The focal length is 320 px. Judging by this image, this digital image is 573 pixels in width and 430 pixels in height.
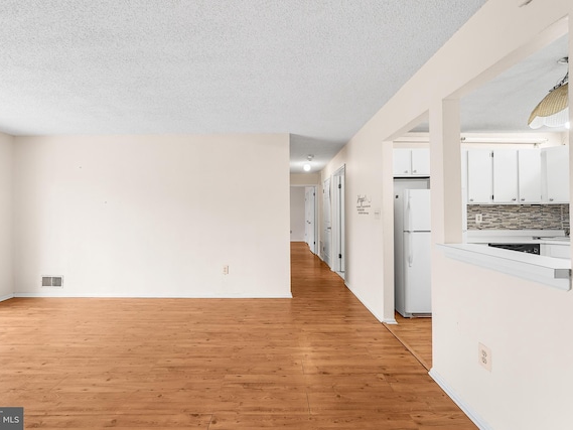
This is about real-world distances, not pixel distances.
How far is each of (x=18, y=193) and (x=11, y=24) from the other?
368cm

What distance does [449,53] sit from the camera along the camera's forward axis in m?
2.22

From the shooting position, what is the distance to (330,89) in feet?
9.98

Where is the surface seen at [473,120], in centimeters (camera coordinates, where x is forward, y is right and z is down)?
(410, 235, -119)

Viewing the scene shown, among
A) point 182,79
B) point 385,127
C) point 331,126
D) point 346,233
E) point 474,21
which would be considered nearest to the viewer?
point 474,21

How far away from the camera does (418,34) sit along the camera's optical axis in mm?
2143

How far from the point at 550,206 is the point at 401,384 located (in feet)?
12.4

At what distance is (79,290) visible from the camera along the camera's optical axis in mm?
4634

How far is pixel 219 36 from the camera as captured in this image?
6.92 feet

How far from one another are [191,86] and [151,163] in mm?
2145

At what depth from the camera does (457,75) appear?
83.1 inches

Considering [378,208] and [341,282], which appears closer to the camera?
[378,208]

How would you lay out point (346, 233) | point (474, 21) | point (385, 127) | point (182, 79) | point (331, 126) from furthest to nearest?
point (346, 233), point (331, 126), point (385, 127), point (182, 79), point (474, 21)

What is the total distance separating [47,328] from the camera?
337 centimetres

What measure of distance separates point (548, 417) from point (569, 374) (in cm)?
27

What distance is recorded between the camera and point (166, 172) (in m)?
4.69

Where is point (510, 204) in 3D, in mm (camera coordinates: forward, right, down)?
(4492, 3068, -139)

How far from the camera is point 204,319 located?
3.73 m

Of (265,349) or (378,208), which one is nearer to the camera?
(265,349)

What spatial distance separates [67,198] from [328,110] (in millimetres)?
3998

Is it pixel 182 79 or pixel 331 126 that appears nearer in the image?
pixel 182 79

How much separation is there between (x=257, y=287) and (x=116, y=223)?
2306 mm

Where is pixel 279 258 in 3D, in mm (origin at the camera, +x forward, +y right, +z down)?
(4753, -112, 645)
